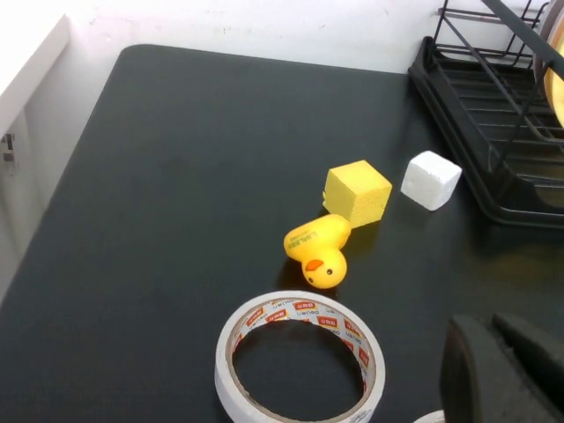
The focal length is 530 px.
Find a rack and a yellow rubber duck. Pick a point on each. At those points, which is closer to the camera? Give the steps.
Rack: pixel (490, 109), depth ~ 57.8 cm
Yellow rubber duck: pixel (314, 244), depth ~ 34.6 cm
Compare the depths: 34.6 < 57.8
Answer: yellow rubber duck
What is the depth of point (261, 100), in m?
0.553
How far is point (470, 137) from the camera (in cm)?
50.3
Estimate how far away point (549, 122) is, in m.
0.554
